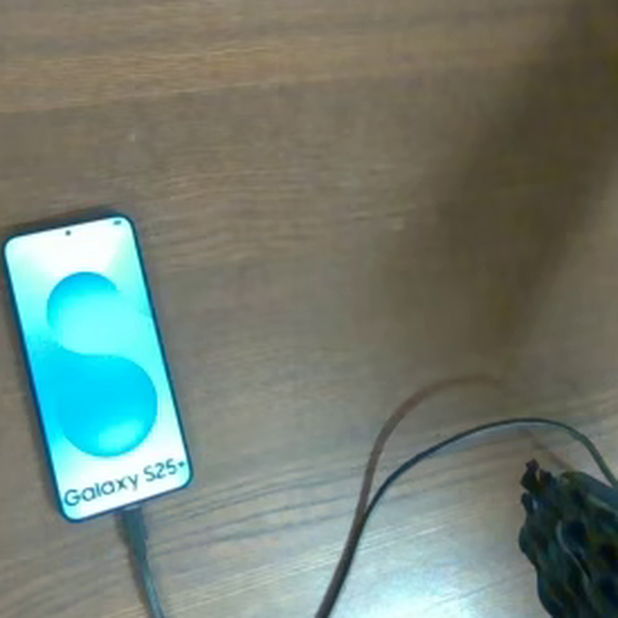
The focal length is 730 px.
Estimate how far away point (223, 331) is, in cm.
43.9
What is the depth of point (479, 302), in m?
0.496
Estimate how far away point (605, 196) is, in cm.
54.3
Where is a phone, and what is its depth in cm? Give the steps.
Pixel: (108, 416)
Endpoints: (63, 225), (130, 505)
Apparent size = √((130 − 63)² + (505 − 225)²) = 288 px
Real size ≈ 15.9 cm
Distance = focal length × real size ÷ apparent size = 730 × 15.9 ÷ 288 = 40.3 cm
